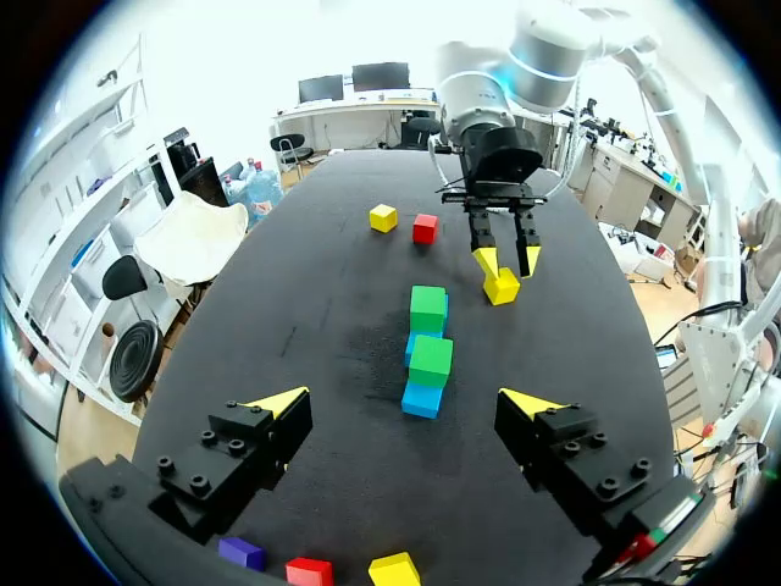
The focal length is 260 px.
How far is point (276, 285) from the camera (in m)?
0.32
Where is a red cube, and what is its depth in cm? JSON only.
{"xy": [424, 228], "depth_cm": 35.2}
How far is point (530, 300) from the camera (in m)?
0.30
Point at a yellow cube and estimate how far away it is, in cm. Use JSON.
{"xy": [383, 219], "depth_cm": 36.7}
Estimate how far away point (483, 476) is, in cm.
17.6
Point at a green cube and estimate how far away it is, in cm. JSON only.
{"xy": [432, 354], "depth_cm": 19.3}
